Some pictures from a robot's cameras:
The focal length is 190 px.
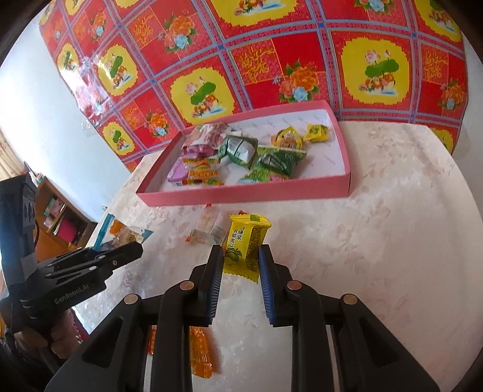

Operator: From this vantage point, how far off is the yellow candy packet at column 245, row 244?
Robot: 11.5 cm
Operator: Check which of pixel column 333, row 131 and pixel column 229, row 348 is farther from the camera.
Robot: Pixel column 333, row 131
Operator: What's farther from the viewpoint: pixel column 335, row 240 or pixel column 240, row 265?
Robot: Pixel column 335, row 240
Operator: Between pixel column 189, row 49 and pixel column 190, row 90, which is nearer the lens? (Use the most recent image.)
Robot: Pixel column 189, row 49
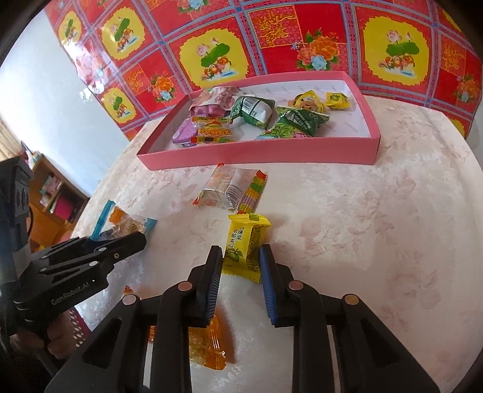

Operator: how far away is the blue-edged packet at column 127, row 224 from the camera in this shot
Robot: 16.5 cm
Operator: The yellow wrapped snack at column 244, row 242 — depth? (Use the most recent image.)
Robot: 11.5 cm
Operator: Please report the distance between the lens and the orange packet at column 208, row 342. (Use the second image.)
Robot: 9.4 cm
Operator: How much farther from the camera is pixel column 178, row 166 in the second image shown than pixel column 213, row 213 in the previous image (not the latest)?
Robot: 3.7 cm
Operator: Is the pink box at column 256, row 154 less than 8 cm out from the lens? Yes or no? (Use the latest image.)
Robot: No
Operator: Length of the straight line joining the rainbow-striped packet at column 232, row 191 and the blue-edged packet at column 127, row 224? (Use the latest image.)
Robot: 11.8 cm
